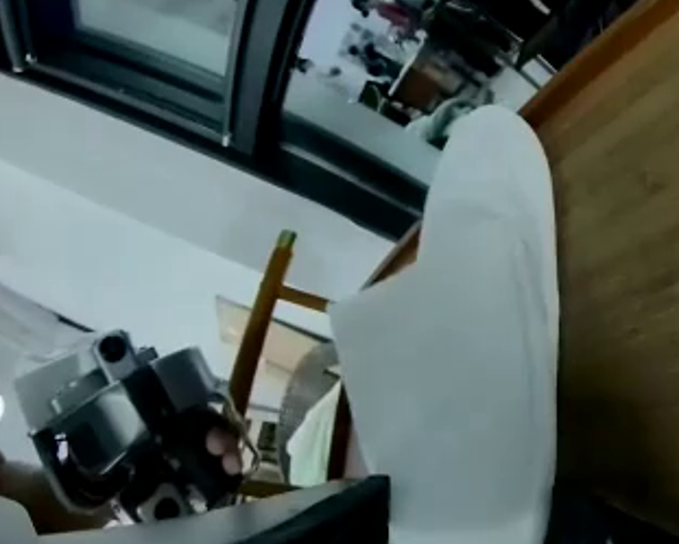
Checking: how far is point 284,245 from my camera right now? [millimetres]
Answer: 454 millimetres
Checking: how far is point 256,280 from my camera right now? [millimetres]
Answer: 898 millimetres
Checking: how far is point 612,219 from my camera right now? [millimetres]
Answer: 106 millimetres
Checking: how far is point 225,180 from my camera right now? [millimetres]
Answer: 909 millimetres
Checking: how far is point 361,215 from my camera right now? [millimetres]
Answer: 972 millimetres
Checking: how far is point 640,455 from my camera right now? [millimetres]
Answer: 62 millimetres
